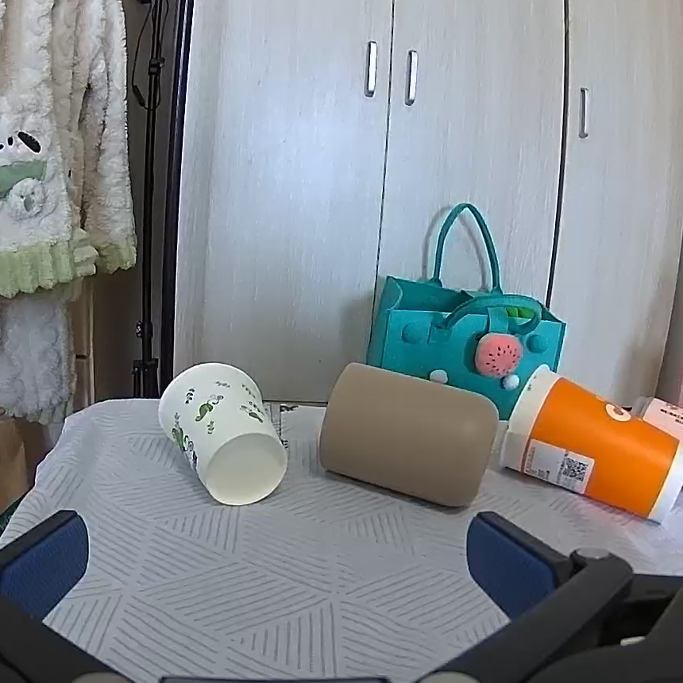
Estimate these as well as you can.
Where should a text box go to avoid covering the white cup at pixel (213,413), left or right?
right
Suppose the brown cup at pixel (420,437) stays put and the white cup at pixel (213,413) gets nudged toward it. Seen from the camera, does the white cup at pixel (213,413) slide left or right?
right
If the camera were level and pointing due north, would the orange cup at pixel (565,437) be toward the east or west?
east
If the robot grabbed the brown cup at pixel (420,437) when it meant to grab the orange cup at pixel (565,437), did it err to the left or right?
left
Where should a robot be, right or left of the teal bag at pixel (482,341), to pull it away from the side edge of the picture it's nearest?
left
